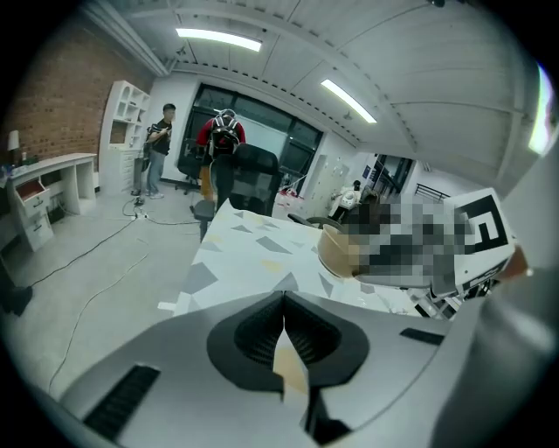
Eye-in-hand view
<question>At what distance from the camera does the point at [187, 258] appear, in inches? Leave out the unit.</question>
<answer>42.5</answer>
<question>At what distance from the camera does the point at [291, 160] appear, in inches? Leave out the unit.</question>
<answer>138.3</answer>
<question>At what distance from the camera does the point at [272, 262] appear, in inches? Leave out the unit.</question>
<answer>13.4</answer>
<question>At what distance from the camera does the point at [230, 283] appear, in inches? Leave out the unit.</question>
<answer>9.1</answer>
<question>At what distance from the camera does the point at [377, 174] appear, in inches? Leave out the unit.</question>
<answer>155.5</answer>
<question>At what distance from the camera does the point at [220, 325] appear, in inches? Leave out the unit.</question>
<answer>2.1</answer>
